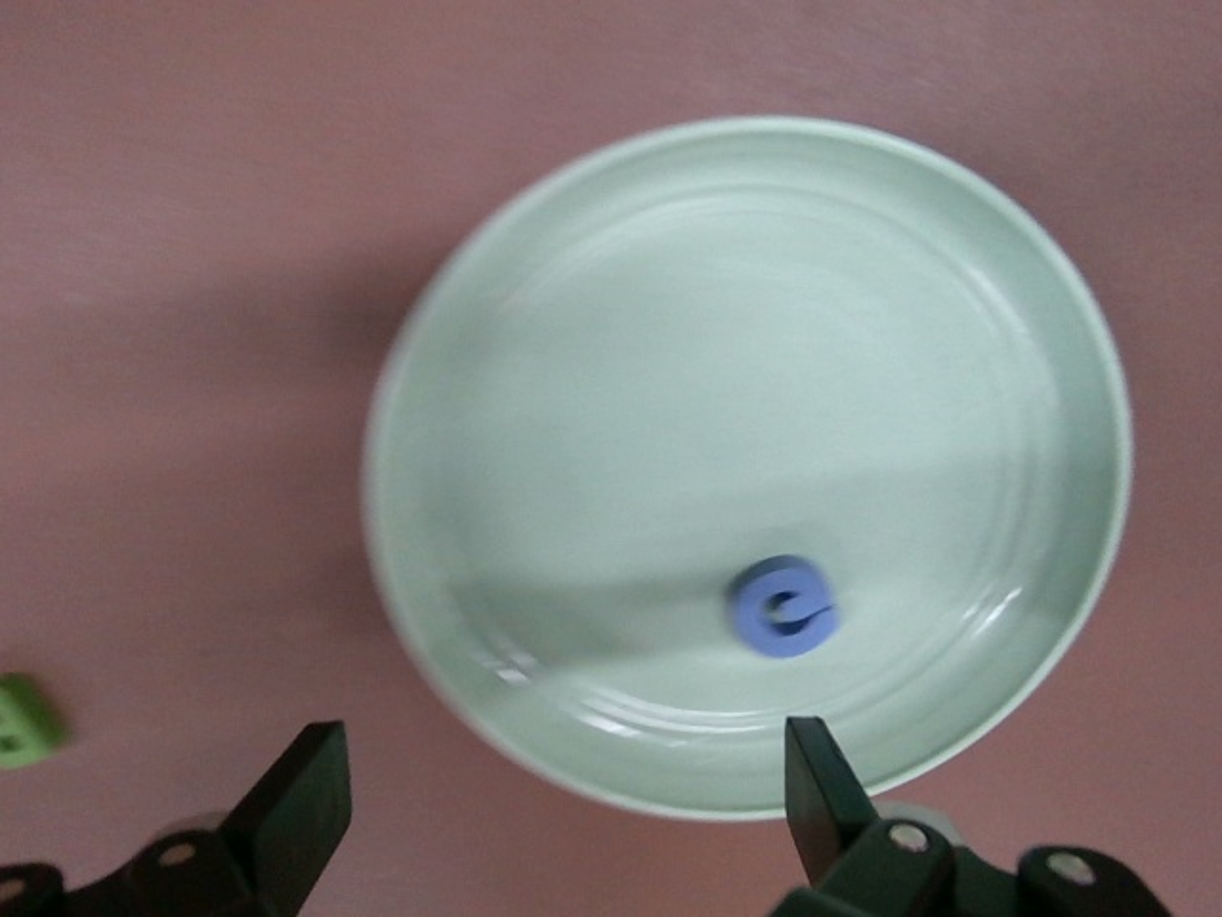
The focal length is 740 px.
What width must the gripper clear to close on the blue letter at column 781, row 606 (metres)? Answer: 0.031
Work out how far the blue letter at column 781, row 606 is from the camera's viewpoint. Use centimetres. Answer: 22.1
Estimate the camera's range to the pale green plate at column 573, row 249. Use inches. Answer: 7.5
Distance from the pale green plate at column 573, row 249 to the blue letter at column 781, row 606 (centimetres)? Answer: 11.9
